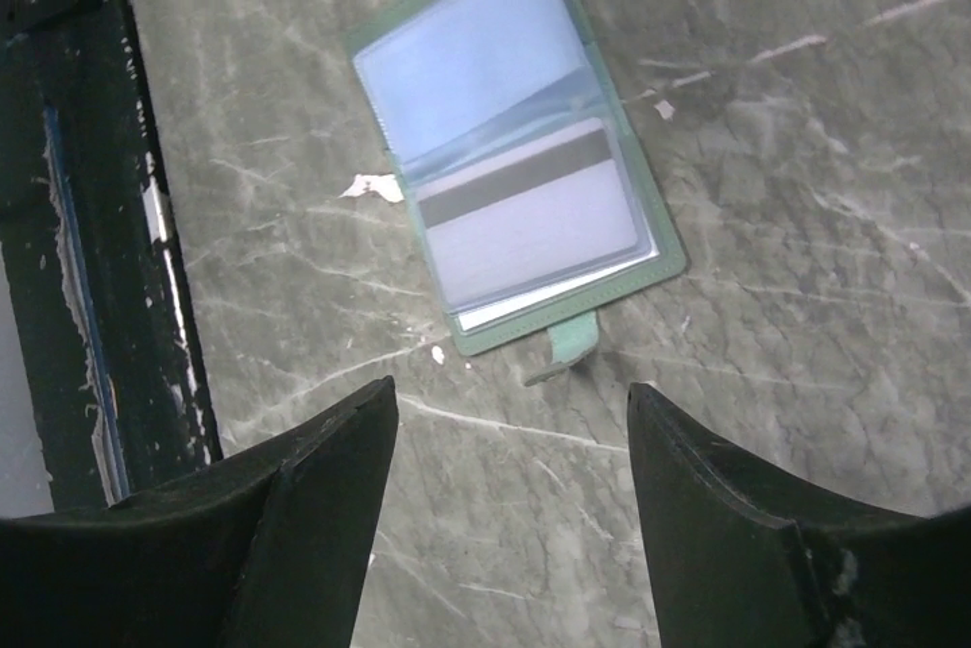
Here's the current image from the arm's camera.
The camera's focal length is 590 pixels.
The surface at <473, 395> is 0.0 centimeters above the tabletop.
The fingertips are 10.2 centimeters off the tabletop.
